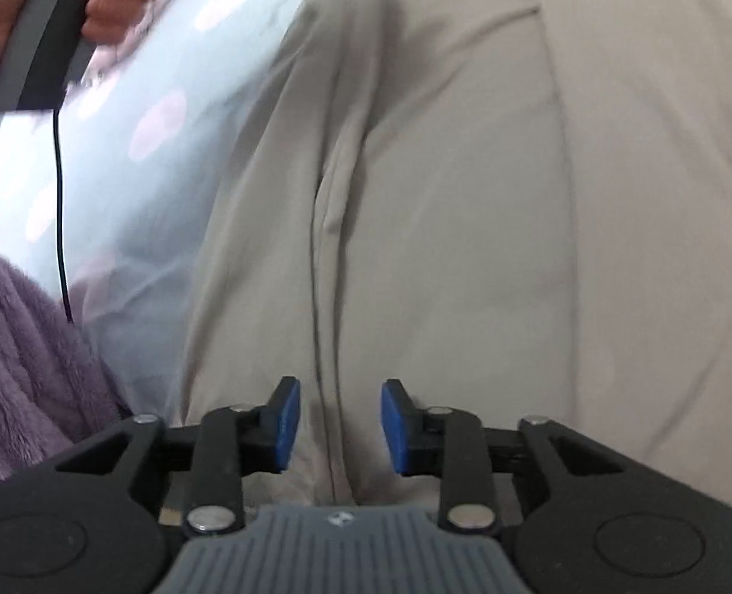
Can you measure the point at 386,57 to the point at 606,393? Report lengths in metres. 0.256 metres
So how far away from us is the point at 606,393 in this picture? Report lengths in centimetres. 17.0 centimetres
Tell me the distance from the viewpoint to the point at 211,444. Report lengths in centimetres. 7.9 centimetres
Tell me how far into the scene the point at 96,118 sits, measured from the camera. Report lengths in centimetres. 45.8 centimetres
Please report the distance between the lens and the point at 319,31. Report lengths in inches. 12.7 inches
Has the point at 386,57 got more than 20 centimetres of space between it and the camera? yes
